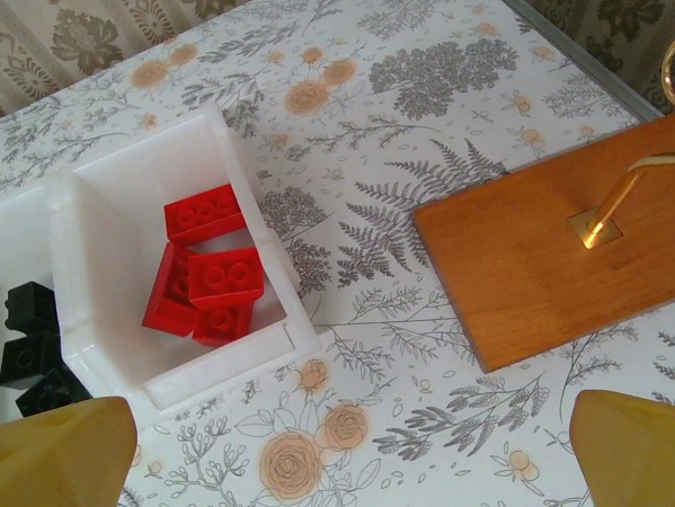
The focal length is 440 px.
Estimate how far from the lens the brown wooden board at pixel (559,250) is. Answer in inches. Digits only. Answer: 11.1
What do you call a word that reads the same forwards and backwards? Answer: It is called a palindrome.
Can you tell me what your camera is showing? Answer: I see red and black toy bricks in white plastic bins on a floral-patterned surface, next to a wooden board with a brass-coloured metal piece, with my two yellow fingertips at the bottom edge.
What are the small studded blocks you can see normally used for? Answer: Building toy models.
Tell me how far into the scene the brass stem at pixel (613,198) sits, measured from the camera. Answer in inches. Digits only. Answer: 9.8
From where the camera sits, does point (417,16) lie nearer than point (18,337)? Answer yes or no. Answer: No
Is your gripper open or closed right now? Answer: Wide open.
